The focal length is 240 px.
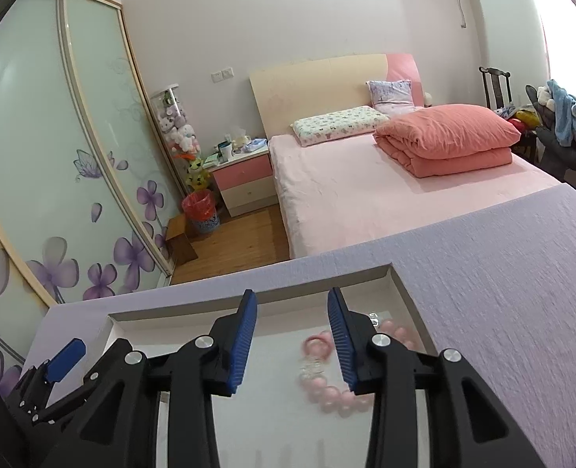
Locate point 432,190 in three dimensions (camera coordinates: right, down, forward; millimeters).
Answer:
(588, -176, 853)

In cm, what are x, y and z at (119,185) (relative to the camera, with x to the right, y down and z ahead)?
(-99.3, -28.8, 116.0)

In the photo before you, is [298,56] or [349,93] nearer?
[298,56]

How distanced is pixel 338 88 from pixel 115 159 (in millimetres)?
1733

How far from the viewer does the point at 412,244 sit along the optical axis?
258 millimetres

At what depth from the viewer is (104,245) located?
3.271 ft

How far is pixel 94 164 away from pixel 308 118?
1.541 metres

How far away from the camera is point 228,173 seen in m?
1.746

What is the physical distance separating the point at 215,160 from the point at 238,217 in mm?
494

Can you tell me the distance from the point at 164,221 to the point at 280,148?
101.7 centimetres

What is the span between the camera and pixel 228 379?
6.7cm

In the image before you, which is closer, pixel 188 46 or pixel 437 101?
pixel 188 46

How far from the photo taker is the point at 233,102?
5.795ft

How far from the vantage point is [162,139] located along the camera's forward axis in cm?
179.1

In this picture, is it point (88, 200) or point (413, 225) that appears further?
point (88, 200)

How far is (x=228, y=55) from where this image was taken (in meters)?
1.528

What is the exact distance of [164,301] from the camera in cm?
27.7
